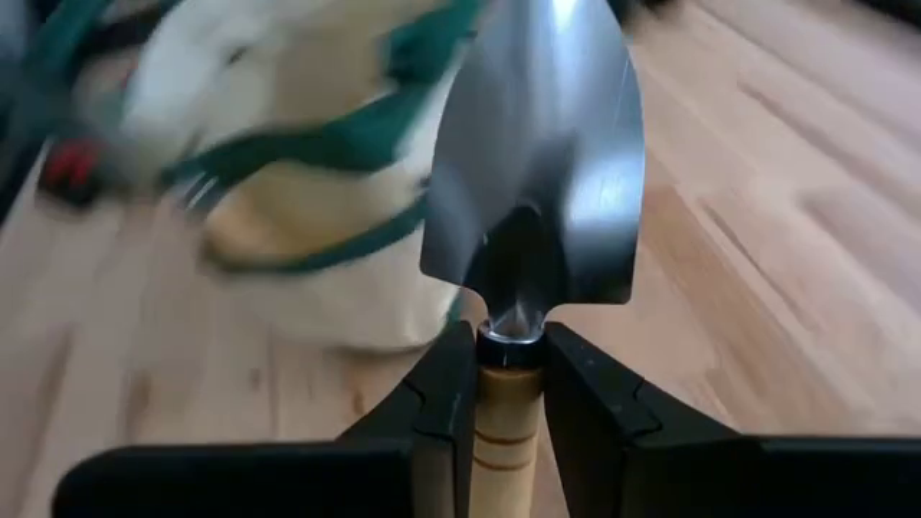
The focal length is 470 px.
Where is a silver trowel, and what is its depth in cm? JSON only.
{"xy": [536, 158], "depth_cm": 9.5}
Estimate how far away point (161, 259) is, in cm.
32.6
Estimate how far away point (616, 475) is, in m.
0.06
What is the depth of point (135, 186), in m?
0.38
